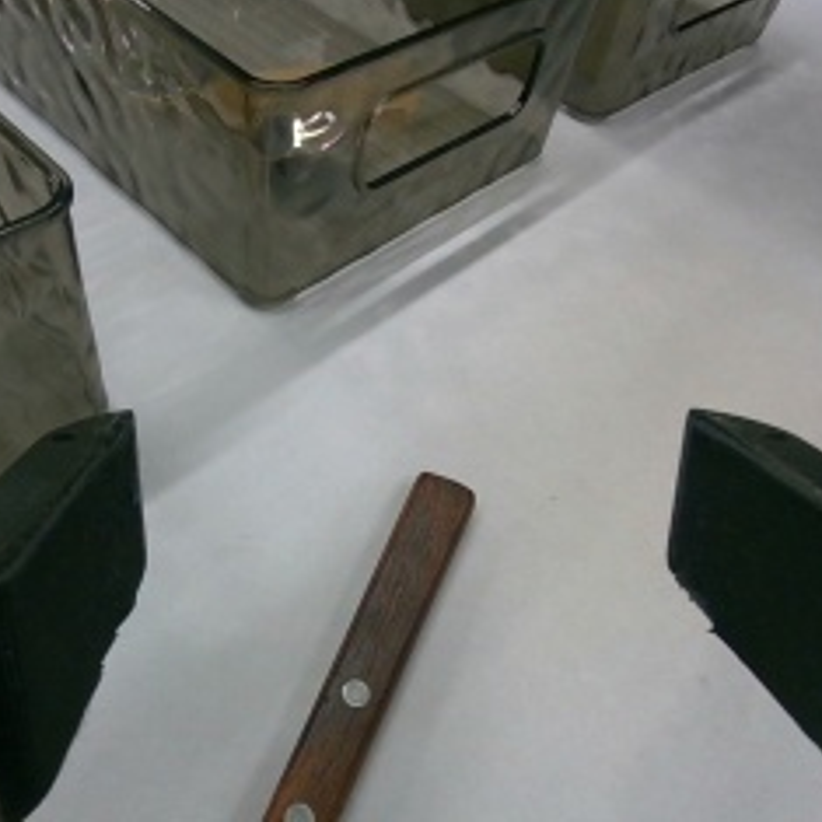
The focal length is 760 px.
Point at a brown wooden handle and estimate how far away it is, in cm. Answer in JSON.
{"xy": [316, 781], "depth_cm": 15.0}
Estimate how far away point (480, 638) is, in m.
0.181
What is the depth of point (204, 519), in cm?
19.2
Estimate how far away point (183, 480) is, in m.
0.199
